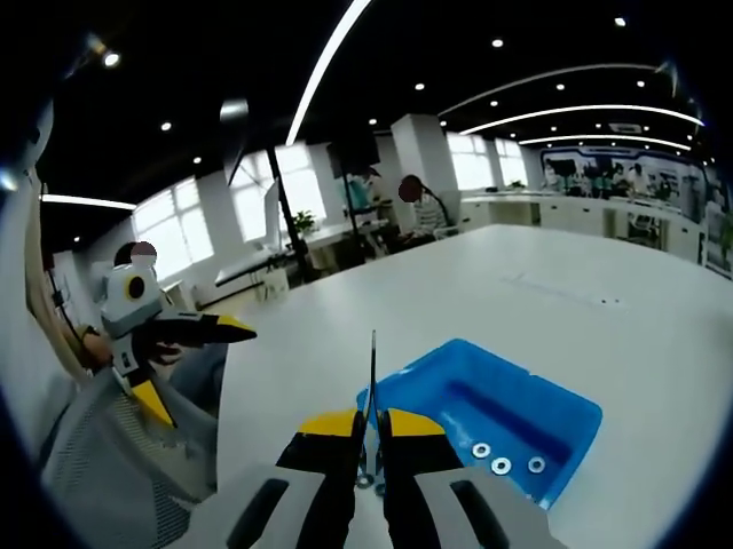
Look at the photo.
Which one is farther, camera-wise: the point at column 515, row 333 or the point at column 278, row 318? point at column 278, row 318
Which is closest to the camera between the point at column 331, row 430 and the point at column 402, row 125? point at column 331, row 430
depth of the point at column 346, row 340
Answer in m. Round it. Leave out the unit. 0.38
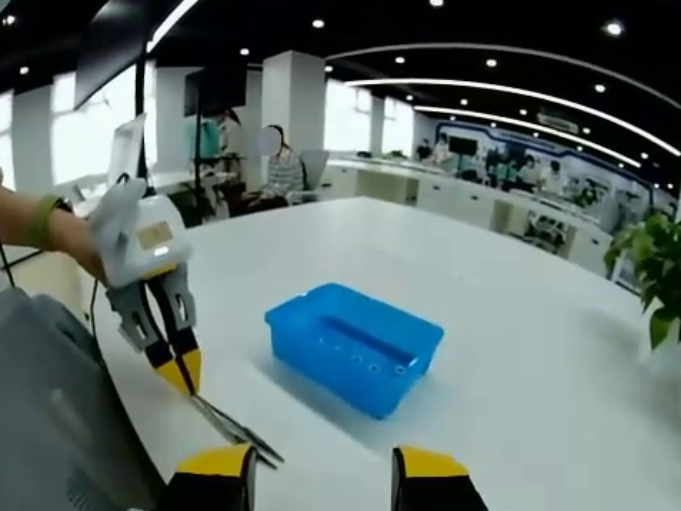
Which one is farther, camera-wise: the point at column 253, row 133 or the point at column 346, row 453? point at column 253, row 133
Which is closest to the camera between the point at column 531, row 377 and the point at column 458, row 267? point at column 531, row 377
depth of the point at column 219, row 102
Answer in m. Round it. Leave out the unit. 1.64
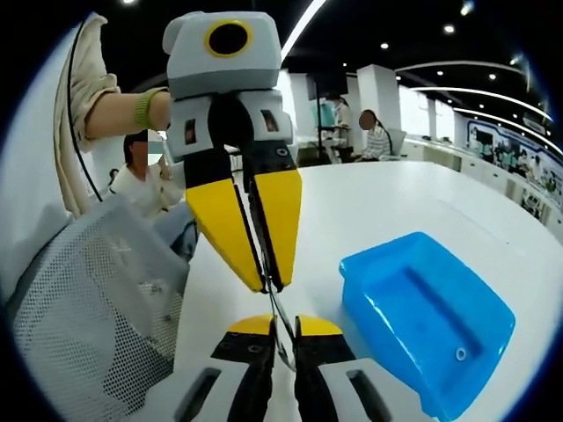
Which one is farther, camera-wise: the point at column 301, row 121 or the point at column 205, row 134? point at column 301, row 121
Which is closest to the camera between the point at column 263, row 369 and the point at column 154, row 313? point at column 263, row 369
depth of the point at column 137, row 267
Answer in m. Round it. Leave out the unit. 0.17
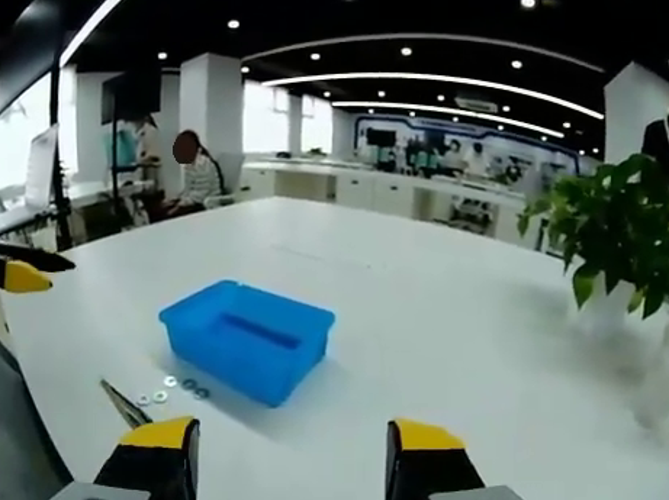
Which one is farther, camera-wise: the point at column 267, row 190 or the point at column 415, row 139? point at column 415, row 139
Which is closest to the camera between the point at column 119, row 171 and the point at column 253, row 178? point at column 119, row 171
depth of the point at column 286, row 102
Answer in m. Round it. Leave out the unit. 5.69
